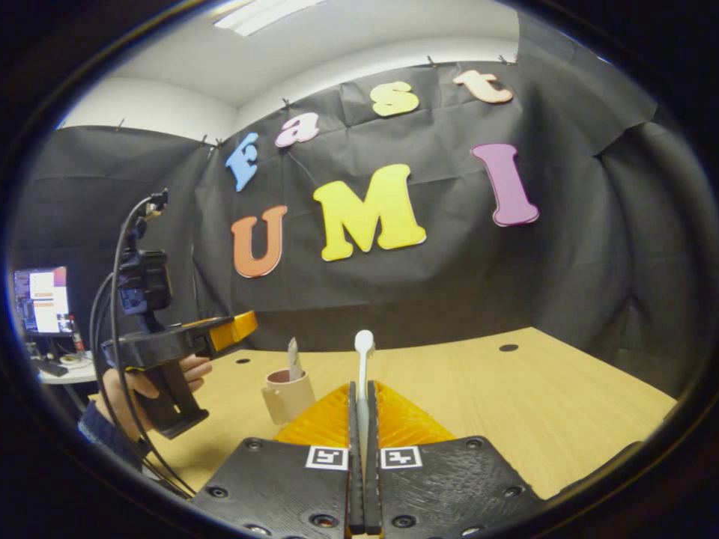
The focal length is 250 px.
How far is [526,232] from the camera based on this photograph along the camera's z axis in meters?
0.598

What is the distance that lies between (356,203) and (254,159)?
2.355ft

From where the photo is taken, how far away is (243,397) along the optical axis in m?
0.433

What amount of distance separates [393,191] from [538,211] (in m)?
0.491

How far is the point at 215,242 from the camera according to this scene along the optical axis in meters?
1.054

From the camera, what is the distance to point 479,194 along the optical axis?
0.647 meters

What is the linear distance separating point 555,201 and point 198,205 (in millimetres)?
1677

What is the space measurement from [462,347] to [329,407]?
0.627 m

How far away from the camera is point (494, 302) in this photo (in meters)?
0.653

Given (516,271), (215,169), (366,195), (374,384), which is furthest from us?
(215,169)

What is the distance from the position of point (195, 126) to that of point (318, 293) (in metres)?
1.762

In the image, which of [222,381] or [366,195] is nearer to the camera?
[222,381]

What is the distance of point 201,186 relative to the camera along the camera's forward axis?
45.51 inches

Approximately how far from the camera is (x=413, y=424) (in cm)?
8.4

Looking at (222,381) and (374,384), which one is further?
(222,381)

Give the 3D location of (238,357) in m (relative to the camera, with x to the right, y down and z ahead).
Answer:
(-0.486, 0.395, 0.813)

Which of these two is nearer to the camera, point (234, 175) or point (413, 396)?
point (413, 396)

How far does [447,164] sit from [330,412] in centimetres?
82.8

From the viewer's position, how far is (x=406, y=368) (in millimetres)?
550

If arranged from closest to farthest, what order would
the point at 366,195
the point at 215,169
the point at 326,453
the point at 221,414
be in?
the point at 326,453 < the point at 221,414 < the point at 366,195 < the point at 215,169

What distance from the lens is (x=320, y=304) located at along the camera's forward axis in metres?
0.847

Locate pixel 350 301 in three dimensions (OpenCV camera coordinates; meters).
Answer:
(-0.032, 0.123, 0.810)

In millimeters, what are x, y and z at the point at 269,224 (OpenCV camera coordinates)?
(-380, -216, 956)
